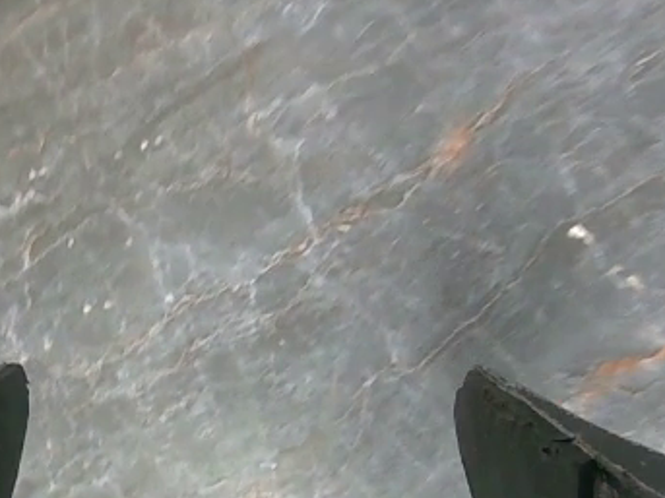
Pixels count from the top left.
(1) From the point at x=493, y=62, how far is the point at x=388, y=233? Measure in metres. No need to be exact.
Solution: 0.08
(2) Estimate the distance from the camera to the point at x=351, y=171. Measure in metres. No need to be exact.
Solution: 0.31
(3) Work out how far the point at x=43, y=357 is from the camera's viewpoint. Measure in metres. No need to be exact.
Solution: 0.33
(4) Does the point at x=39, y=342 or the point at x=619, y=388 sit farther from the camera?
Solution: point at x=39, y=342
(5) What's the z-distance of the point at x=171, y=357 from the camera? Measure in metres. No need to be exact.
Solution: 0.31
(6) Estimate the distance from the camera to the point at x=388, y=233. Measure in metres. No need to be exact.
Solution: 0.30
